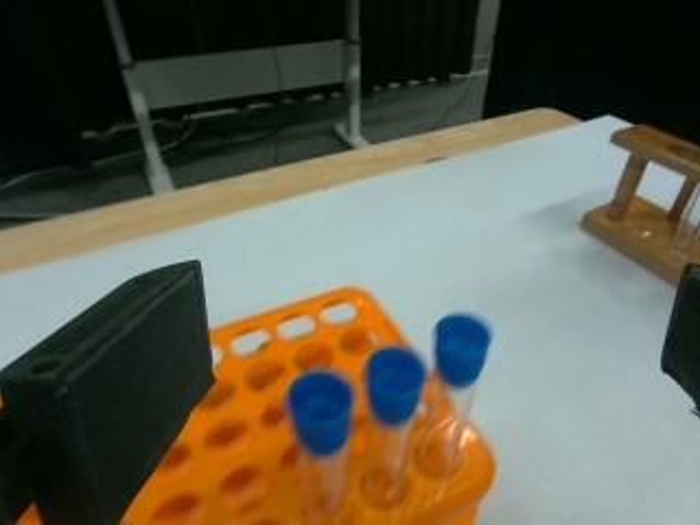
Question: Locate any tubes with one point.
Answer: [462, 348]

Question: Camera-to-point at [1, 193] range? [inches] Reply in plain English.
Answer: Somewhere near 65.3 inches.

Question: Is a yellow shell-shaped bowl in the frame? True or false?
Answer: False

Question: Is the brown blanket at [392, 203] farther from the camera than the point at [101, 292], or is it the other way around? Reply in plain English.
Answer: I can't tell, because I don't see any brown blanket.

